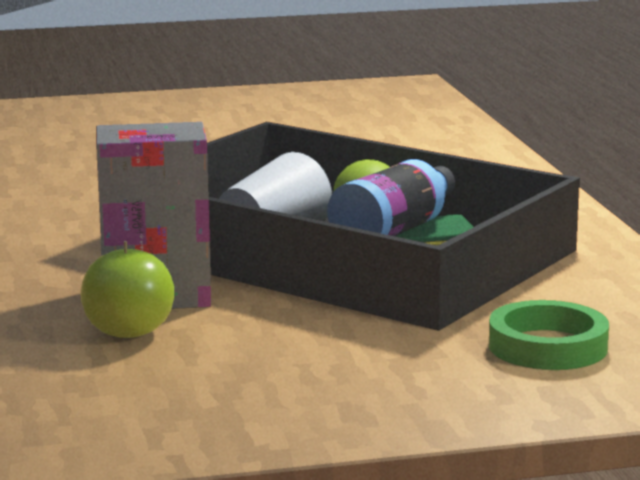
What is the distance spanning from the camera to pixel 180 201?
1.542 metres

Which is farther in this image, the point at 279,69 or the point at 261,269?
the point at 279,69

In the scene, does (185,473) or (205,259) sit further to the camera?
(205,259)

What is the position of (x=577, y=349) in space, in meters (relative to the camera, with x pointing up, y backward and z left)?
(-0.090, -1.434, -0.211)

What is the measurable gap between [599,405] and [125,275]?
0.409 meters

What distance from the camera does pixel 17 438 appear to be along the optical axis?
1317 mm

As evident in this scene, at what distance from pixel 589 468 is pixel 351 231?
1.105 feet

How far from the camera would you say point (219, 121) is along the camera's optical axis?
7.205 ft

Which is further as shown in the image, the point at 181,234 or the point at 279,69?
the point at 279,69

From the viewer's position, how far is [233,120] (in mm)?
2200

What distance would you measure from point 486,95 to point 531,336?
367.0 cm

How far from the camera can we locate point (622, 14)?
6170mm

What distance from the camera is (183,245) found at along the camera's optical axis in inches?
61.24

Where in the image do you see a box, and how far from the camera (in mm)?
(158, 200), 1539 mm

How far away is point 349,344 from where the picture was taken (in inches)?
58.74

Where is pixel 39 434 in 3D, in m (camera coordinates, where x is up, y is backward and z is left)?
(-0.147, -1.324, 0.213)

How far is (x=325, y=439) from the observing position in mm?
1313

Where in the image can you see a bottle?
(392, 198)

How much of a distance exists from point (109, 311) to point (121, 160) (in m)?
0.140
